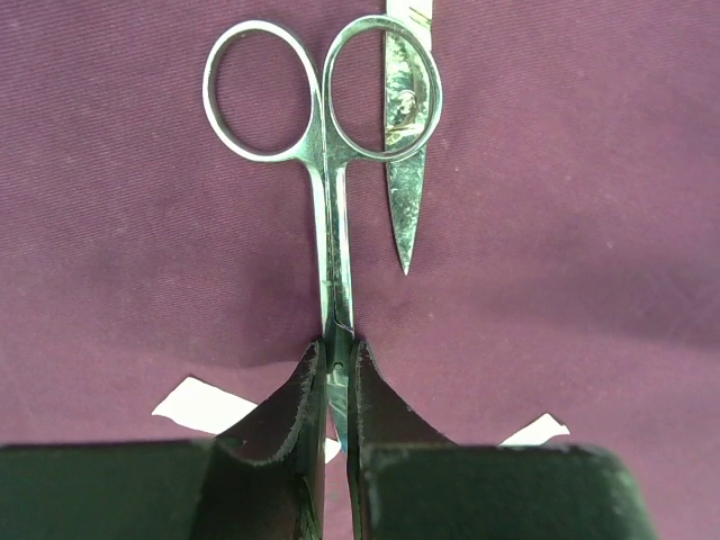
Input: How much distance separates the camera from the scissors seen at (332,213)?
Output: ~11.8 centimetres
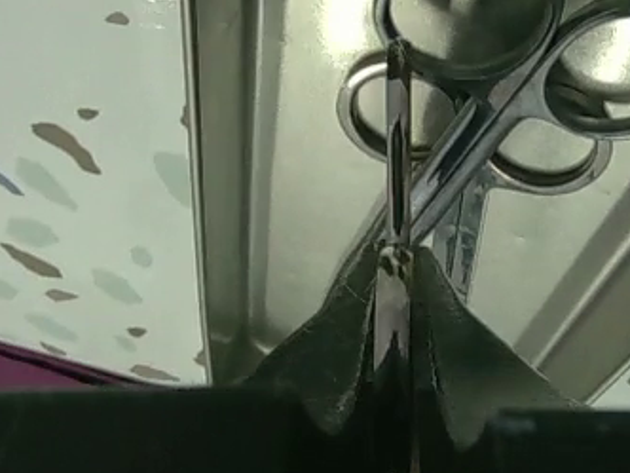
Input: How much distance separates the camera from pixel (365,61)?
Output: ~13.7 centimetres
